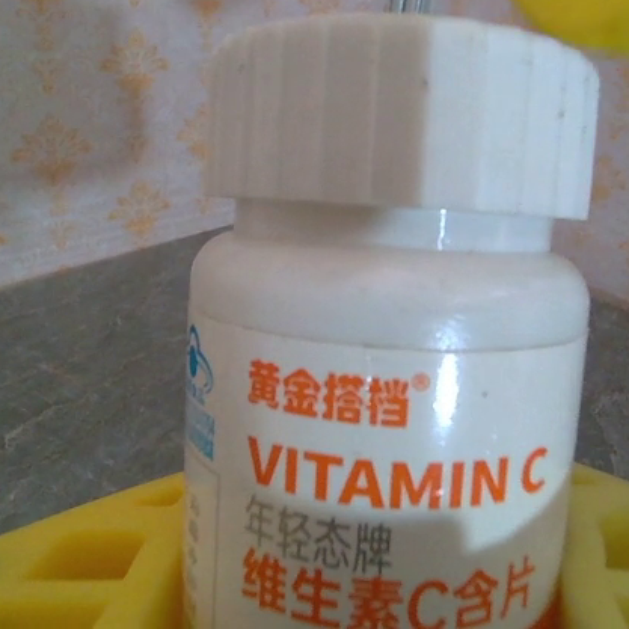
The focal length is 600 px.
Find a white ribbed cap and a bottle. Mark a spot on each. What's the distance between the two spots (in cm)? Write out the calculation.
White ribbed cap: pixel (374, 109), depth ≈ 4.7 cm
Bottle: pixel (388, 319), depth ≈ 4.7 cm
Gap across the image ≈ 1.7 cm
Depth gap = 4.7 - 4.7 = 0.0 cm
Distance = √(gap across the image² + depth gap²) = √(1.7² + 0.0²) = 1.7 cm
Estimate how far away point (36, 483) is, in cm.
29.2
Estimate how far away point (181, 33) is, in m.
0.498
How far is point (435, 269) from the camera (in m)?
0.049
